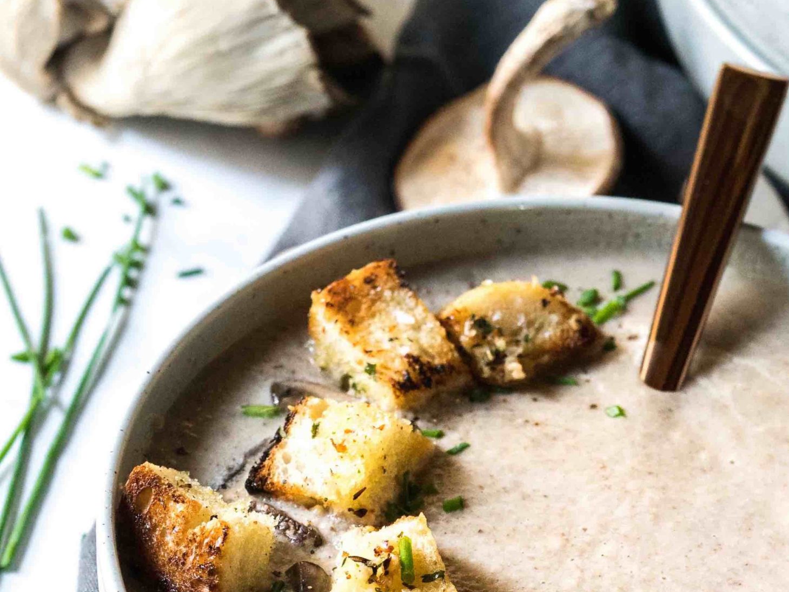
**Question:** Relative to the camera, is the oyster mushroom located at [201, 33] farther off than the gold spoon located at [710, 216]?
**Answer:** Yes

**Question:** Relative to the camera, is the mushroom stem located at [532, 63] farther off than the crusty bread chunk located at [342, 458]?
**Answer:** Yes

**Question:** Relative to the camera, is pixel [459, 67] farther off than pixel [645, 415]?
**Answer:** Yes

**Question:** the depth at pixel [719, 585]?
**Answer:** About 42.7 cm

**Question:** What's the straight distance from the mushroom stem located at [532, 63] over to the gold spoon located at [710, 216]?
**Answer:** About 8.6 cm

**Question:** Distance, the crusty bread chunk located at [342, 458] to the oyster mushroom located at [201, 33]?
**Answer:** About 15.9 cm

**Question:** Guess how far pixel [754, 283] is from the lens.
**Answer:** About 48.4 cm

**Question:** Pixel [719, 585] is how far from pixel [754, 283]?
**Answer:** About 8.3 cm

